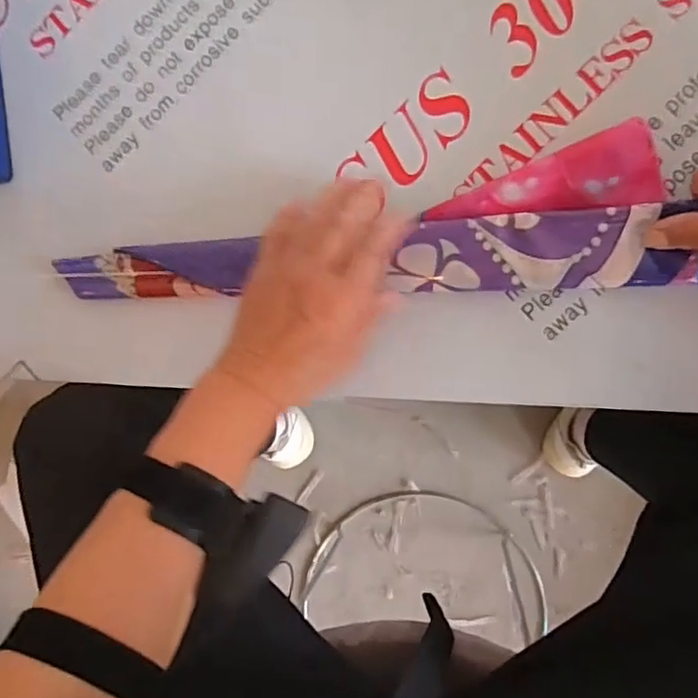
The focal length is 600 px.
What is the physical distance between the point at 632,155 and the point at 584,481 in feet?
1.74

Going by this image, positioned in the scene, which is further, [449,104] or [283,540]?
[449,104]

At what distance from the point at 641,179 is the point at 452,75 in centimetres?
14.7

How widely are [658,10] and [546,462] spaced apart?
0.58m

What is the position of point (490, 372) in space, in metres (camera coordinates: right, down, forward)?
(0.103, 0.017, 0.431)

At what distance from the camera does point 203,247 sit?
0.45m

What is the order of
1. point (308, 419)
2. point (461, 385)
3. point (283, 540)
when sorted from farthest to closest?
point (308, 419)
point (461, 385)
point (283, 540)

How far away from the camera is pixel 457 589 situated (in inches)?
33.82

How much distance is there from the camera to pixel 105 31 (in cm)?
46.9

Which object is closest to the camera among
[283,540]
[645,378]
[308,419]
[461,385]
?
[283,540]

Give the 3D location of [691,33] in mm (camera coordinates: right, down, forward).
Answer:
(227, -208, 398)

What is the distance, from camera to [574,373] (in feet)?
1.34

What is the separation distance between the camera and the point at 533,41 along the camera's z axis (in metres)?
0.42

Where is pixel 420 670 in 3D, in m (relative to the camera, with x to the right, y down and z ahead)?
(0.048, 0.214, 0.388)

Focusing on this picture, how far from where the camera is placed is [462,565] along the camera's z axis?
86.2 centimetres

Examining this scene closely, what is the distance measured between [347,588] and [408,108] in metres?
0.68

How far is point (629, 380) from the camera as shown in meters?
0.40

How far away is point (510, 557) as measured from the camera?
0.84m

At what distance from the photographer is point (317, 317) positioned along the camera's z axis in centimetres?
35.9

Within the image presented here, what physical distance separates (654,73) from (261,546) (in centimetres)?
39.7

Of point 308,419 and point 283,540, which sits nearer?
point 283,540

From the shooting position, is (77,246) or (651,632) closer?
(651,632)

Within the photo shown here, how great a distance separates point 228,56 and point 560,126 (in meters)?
0.24
